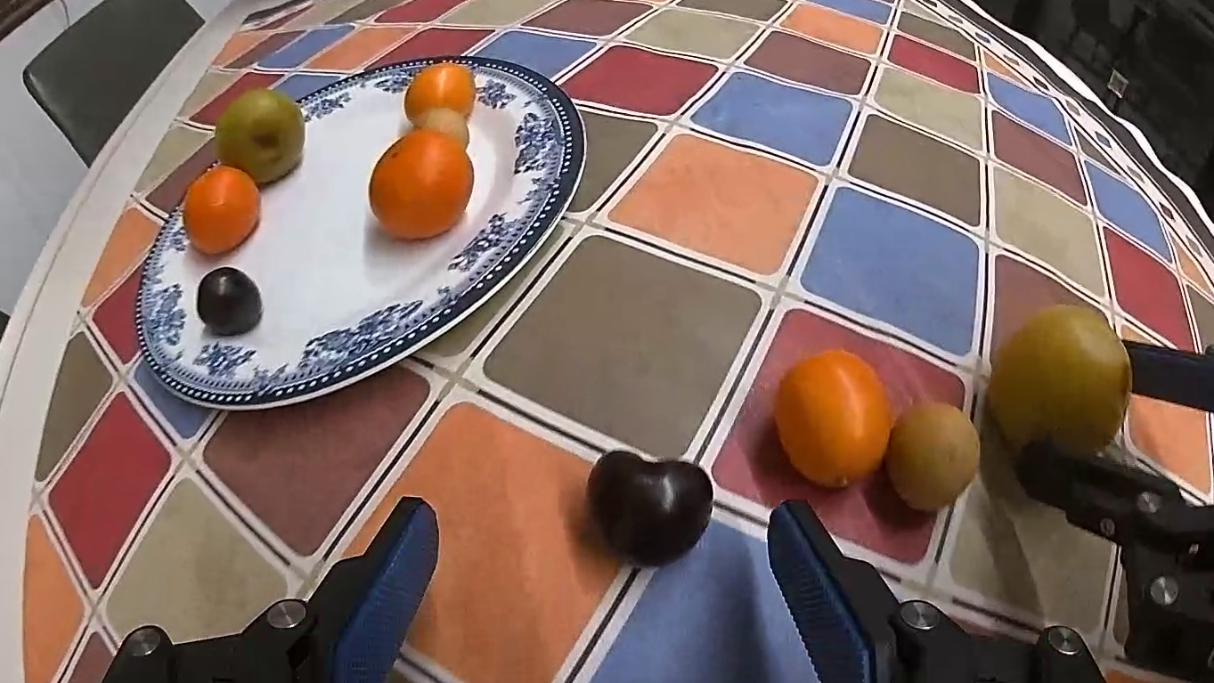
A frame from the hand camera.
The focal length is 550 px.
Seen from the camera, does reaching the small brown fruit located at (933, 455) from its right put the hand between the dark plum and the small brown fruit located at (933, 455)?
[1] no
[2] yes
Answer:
[1]
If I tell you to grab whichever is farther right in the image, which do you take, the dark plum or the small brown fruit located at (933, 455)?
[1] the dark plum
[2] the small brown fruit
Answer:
[2]
